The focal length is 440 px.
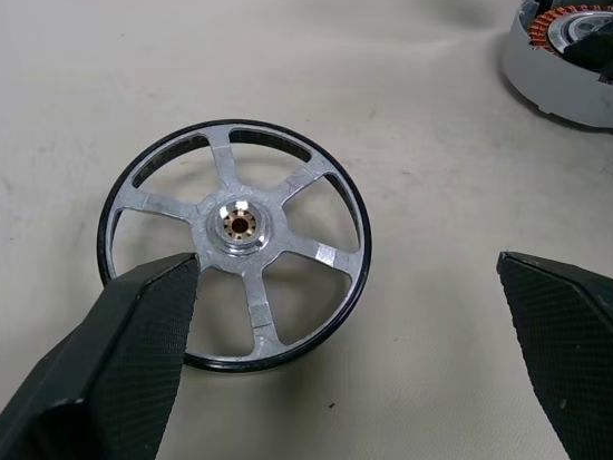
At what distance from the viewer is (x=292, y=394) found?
0.128m

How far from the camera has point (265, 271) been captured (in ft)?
0.506

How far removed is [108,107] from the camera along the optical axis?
0.711 ft

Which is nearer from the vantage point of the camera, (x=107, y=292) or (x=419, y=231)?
(x=107, y=292)

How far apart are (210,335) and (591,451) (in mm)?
104

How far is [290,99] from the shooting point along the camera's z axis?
0.711 feet

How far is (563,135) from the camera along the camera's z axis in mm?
193

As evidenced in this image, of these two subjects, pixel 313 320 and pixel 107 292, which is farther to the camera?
pixel 313 320

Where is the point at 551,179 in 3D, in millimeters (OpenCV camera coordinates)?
(100, -21, 177)

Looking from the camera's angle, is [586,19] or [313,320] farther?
[586,19]

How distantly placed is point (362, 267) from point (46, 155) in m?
0.152

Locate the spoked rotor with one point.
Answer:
(236,245)

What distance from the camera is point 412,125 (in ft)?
0.660

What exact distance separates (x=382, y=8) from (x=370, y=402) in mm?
241

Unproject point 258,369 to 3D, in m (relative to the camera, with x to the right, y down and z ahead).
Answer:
(-0.014, 0.040, 0.126)

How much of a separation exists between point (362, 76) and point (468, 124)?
2.43 inches

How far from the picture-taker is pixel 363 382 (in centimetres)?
12.9

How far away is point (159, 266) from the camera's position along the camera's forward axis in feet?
0.285
